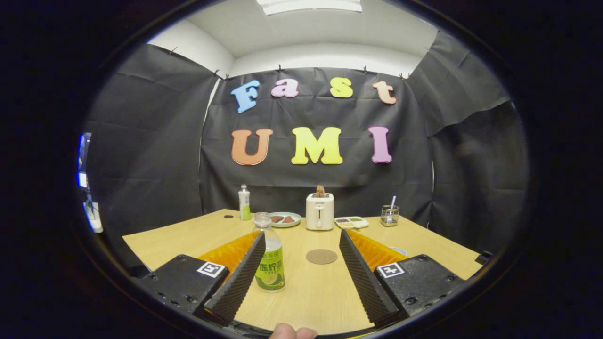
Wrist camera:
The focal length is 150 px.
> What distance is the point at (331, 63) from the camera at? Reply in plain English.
That's 1.027 m.
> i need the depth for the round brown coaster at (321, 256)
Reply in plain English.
The depth is 0.368 m.
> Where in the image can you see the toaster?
(320, 211)
